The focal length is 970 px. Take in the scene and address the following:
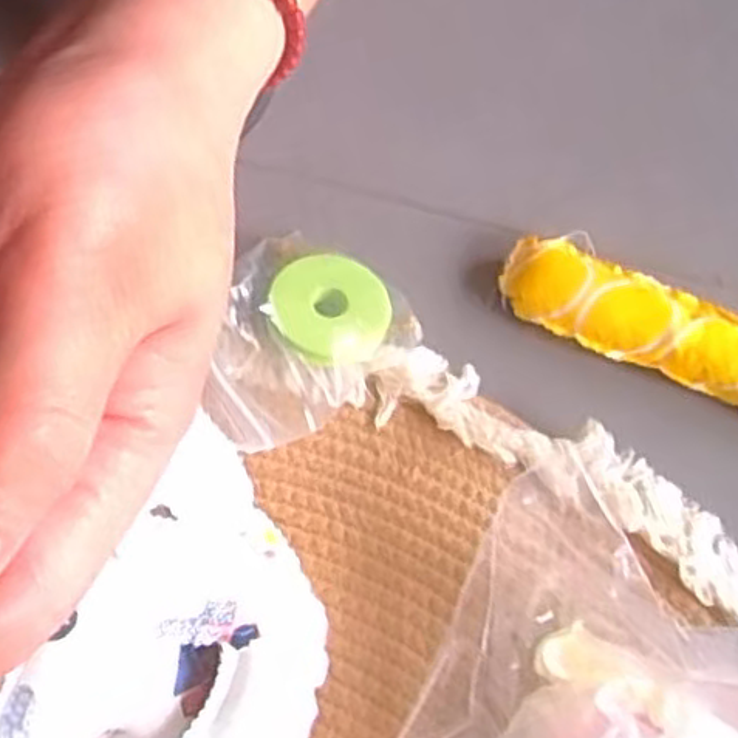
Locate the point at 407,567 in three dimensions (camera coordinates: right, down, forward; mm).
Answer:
(17, 87, 443)

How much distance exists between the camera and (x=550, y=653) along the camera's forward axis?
1.364ft

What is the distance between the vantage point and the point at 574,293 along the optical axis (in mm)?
457

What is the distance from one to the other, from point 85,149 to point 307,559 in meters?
0.302

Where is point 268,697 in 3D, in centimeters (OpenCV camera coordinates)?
(-4.0, 12.8, 39.9)

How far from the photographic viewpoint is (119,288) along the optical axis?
164 mm

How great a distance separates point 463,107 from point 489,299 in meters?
0.112

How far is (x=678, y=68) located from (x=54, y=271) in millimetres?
480

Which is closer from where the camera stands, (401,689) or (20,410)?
(20,410)

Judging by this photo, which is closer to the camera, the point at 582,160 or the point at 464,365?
the point at 464,365

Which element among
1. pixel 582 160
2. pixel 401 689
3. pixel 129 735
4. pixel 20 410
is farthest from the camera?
pixel 582 160

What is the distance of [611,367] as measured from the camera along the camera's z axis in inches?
18.29

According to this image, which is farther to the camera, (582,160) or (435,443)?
(582,160)

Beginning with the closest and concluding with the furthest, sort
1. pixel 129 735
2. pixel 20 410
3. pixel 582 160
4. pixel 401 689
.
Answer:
pixel 20 410 → pixel 129 735 → pixel 401 689 → pixel 582 160

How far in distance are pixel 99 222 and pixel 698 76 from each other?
47.1 cm

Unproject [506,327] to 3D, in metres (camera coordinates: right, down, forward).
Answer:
(0.067, -0.021, 0.473)

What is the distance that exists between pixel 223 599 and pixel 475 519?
0.402 feet

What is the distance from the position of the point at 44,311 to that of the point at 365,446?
30.4cm

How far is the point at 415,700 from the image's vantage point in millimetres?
428

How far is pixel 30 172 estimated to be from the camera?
164mm

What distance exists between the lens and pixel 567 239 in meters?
0.475

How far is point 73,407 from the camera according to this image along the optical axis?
0.156 metres

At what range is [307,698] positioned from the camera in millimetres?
415
